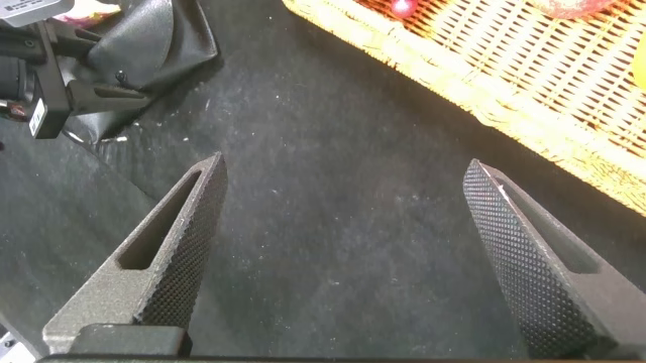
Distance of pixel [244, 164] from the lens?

Roughly 30.2 cm

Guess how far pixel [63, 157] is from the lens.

Roughly 35.5 cm

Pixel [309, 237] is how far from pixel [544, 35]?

Roughly 23.7 cm

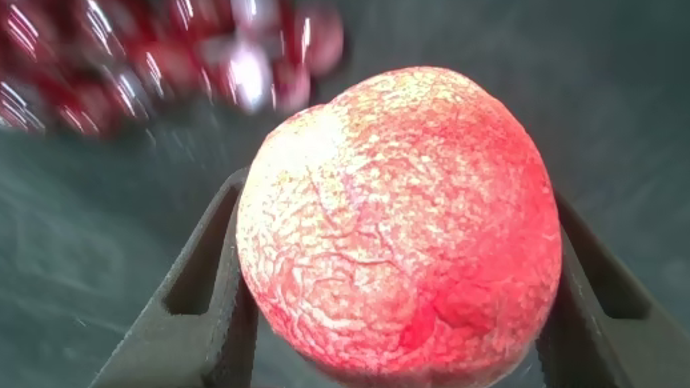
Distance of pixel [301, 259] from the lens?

Roughly 7.2 cm

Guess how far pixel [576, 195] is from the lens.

Roughly 17.1 cm

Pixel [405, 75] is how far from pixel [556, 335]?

Roughly 5.9 cm

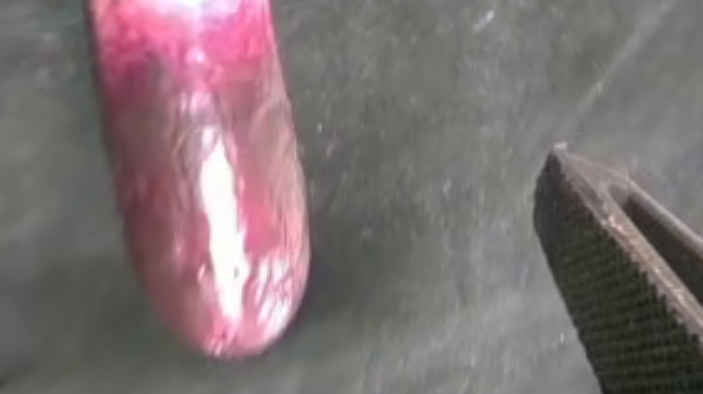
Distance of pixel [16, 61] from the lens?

Roughly 16.9 cm

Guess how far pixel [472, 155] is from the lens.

Roughly 30.8 cm

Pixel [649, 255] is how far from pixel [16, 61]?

Roughly 13.1 cm

